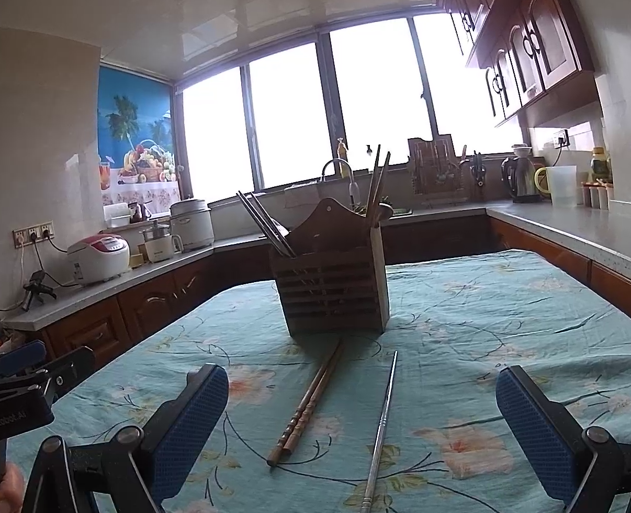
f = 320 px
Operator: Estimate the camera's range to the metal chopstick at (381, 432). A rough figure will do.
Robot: Approx. 9 inches.
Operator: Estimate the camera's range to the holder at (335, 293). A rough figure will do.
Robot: Approx. 17 inches.
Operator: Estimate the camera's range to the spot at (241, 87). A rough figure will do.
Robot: Approx. 90 inches.
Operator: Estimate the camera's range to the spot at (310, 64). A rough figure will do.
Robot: Approx. 83 inches.
